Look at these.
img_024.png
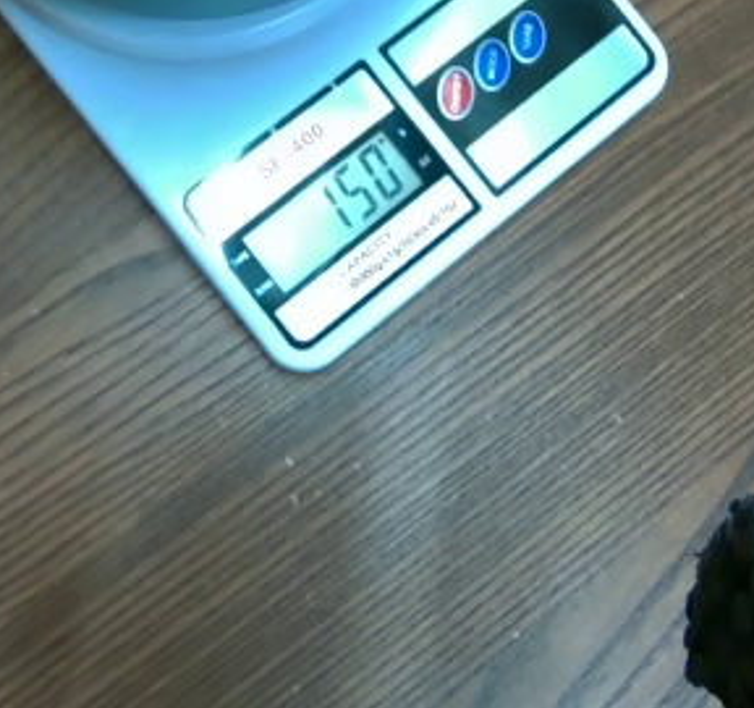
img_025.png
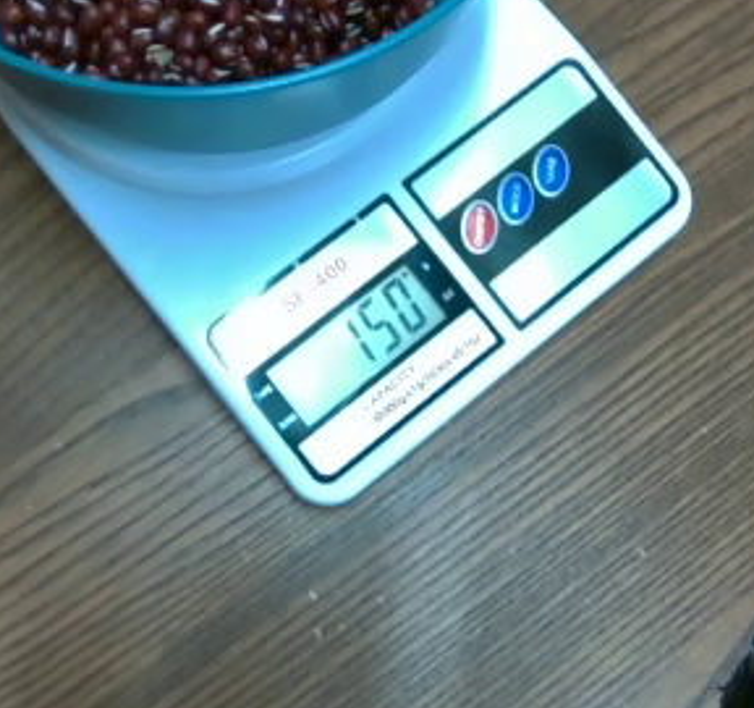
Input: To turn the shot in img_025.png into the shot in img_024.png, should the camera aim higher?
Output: no
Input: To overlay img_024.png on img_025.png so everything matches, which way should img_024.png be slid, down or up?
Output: down
